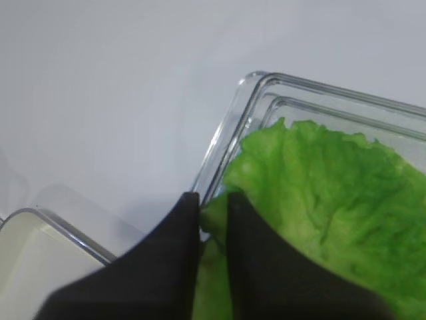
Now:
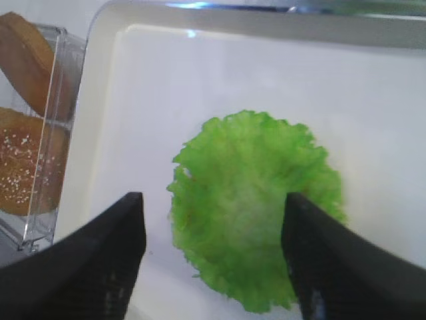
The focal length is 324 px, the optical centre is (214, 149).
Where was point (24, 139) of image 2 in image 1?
out of view
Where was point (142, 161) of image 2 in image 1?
out of view
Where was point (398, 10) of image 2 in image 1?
out of view
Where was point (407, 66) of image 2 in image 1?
out of view
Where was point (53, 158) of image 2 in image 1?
out of view
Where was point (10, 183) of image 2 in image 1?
out of view
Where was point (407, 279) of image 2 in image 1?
on the gripper
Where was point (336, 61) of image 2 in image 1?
out of view
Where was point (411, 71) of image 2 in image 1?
out of view
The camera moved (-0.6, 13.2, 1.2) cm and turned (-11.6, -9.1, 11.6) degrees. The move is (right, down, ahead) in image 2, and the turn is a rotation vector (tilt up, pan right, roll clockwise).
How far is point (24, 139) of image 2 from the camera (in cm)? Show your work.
Same point in image 1: out of view, so can't triangulate
Depth by eye: about 29.6 cm
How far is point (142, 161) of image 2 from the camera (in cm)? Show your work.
Same point in image 1: out of view, so can't triangulate
Depth by eye: about 27.5 cm
